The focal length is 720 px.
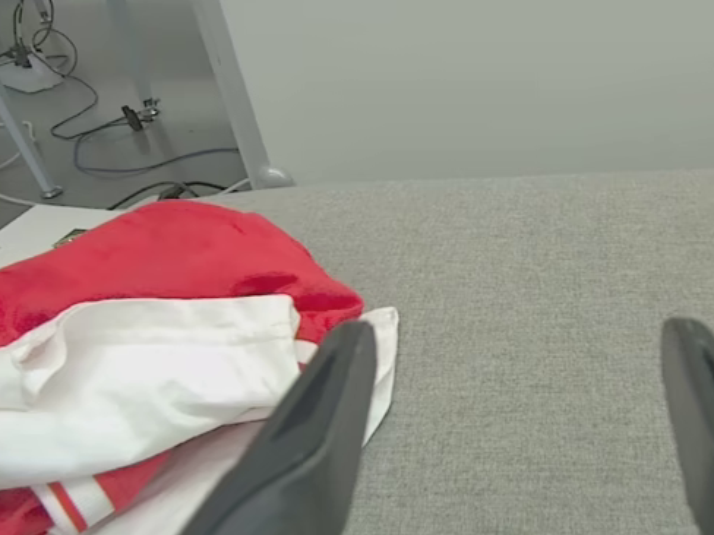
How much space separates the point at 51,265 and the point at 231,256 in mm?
91

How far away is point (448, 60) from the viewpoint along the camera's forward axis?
2.160 ft

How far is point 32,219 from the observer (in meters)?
0.972

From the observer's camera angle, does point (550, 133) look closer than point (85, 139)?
Yes

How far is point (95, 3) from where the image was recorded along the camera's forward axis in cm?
258.6

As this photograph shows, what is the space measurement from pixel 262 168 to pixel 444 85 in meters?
0.225

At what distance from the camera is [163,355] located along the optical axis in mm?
274

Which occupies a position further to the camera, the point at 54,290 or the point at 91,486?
the point at 54,290

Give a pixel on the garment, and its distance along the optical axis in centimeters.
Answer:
[110, 376], 27.4 centimeters

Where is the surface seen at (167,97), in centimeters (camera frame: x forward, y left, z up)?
(178.1, 43.1, 39.7)

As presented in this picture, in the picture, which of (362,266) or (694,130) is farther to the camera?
(694,130)

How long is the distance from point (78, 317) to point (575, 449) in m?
0.190

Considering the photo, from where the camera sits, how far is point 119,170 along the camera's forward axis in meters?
1.486

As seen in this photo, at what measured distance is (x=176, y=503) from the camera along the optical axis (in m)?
0.279

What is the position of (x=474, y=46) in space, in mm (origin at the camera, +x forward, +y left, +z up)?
(642, -106, 200)

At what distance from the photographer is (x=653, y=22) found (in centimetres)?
57.9

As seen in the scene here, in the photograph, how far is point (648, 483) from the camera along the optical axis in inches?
9.42

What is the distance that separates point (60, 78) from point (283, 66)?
4.772ft
